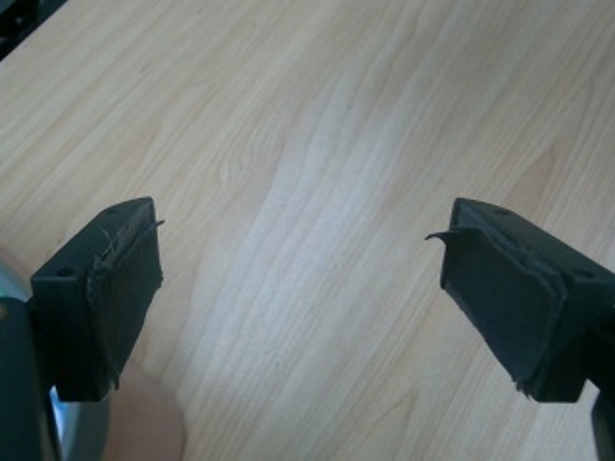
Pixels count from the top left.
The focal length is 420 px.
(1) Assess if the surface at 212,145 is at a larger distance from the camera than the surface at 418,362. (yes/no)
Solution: Yes.
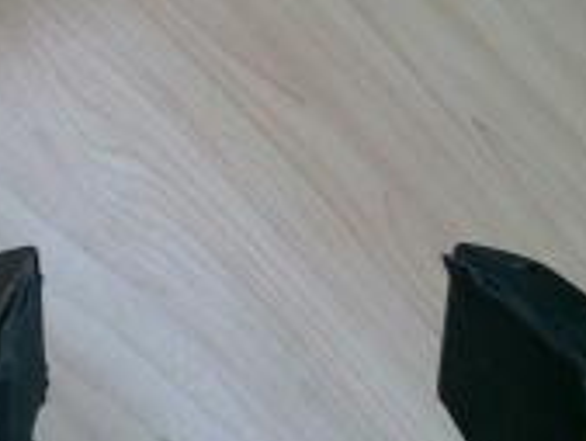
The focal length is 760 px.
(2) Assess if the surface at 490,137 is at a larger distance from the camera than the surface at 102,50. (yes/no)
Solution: Yes.
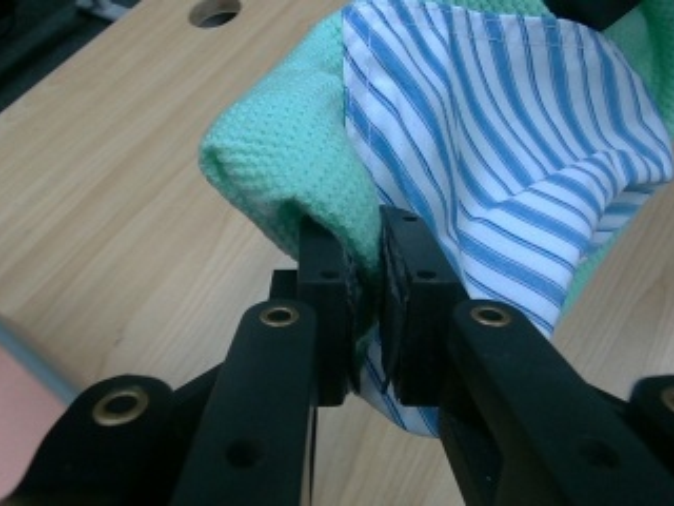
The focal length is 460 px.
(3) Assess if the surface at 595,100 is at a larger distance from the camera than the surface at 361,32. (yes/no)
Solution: Yes.
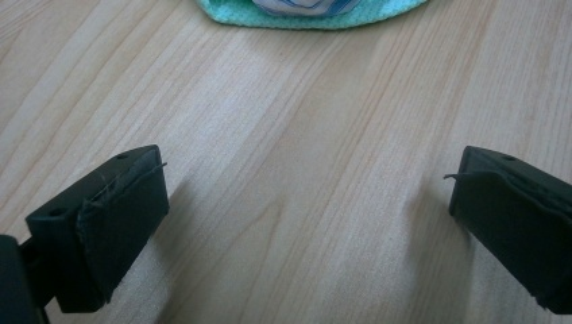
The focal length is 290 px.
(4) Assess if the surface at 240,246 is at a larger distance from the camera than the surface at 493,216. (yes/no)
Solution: Yes.
